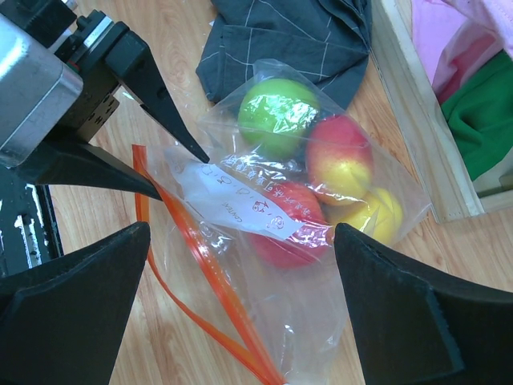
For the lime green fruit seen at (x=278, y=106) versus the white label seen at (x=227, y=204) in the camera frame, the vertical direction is up.
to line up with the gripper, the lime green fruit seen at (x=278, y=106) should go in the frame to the left.
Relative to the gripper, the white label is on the left.
